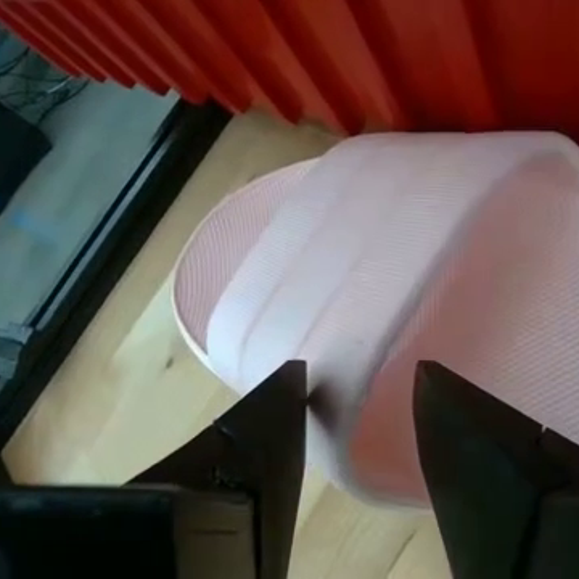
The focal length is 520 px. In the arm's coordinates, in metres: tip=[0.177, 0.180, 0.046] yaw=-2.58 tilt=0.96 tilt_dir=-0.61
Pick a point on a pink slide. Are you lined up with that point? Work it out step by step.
Pink slide: pixel (447, 248)
Spot straight below the gripper: (363, 384)
Error right in the picture ≈ 0.022 m
Error up in the picture ≈ 0.026 m
Picture right, in the arm's axes = (cos(yaw), sin(yaw)) = (cos(-2.58), sin(-2.58)) = (-0.846, -0.533)
Picture up, in the arm's axes = (-sin(yaw), cos(yaw)) = (0.533, -0.846)
Move = error right × picture right + error up × picture up = 0.022 × (-0.846, -0.533) + 0.026 × (0.533, -0.846) = (-0.005, -0.034) m
Target = tip + move = (0.177, 0.180) + (-0.005, -0.034) = (0.172, 0.146) m
Distance to move = √((-0.005)² + (-0.034)²) = 0.034 m
Lined up (within 0.02 m)? 0.034 ≥ 0.02, so no
